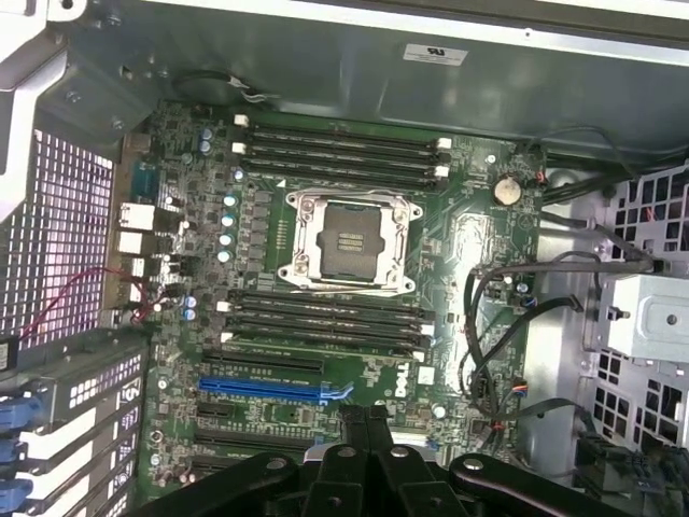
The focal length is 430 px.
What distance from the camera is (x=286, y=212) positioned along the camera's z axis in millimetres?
320

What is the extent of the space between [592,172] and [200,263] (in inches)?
12.61

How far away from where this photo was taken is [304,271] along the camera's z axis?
0.315 meters

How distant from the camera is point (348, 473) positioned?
0.100 m

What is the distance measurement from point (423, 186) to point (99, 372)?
0.818 feet

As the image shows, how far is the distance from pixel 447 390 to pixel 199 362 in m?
0.190

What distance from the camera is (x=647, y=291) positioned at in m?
0.244

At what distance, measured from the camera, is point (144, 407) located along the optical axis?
0.321 metres

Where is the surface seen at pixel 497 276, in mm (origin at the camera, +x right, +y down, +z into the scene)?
(115, 10, 315)

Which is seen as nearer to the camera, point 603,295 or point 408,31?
point 408,31

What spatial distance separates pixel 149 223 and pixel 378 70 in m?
0.181

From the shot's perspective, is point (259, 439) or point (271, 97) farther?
point (259, 439)

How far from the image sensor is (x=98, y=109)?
228mm

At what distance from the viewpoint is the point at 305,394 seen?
0.316 metres

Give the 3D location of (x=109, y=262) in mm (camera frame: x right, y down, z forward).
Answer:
(-159, -1, 286)

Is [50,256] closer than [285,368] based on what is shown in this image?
Yes

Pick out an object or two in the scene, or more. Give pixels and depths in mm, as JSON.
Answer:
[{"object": "board", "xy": [474, 231], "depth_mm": 323}, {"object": "socket", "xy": [347, 240], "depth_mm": 319}, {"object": "round silver battery", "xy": [506, 191], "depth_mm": 319}]

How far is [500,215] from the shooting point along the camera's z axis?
12.74 inches
